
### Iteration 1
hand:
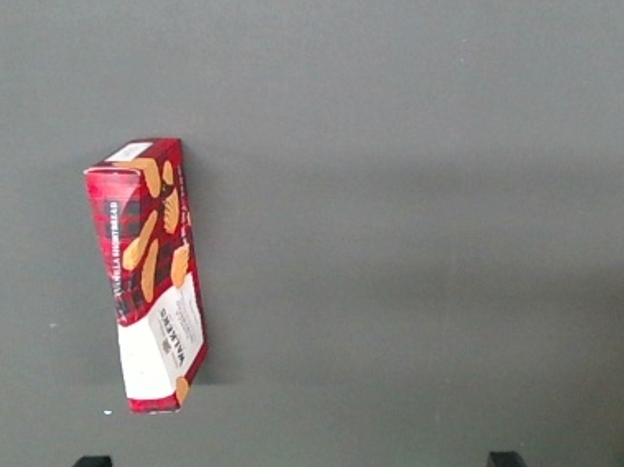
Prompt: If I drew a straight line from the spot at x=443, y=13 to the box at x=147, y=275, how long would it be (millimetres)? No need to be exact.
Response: about 318 mm


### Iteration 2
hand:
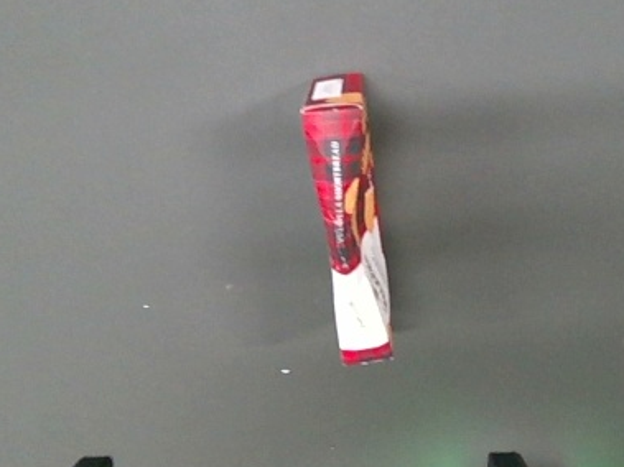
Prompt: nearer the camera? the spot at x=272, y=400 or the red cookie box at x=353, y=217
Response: the red cookie box at x=353, y=217

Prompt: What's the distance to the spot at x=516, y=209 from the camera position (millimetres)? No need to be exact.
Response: about 565 mm

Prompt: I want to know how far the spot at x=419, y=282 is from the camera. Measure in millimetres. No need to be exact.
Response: about 599 mm

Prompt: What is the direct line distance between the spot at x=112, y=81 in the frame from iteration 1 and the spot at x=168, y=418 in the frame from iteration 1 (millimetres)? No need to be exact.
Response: about 342 mm

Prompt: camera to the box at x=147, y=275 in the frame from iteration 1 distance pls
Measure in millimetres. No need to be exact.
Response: about 520 mm

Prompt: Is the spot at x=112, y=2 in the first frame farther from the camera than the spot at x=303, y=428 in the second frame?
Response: no

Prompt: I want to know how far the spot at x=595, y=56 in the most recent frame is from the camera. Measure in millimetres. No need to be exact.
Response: about 508 mm

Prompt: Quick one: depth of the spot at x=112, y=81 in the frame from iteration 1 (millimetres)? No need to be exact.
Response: about 548 mm

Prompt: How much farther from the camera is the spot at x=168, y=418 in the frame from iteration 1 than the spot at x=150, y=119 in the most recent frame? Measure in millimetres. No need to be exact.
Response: 122 mm

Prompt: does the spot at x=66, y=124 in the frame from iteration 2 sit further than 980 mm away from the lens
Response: no

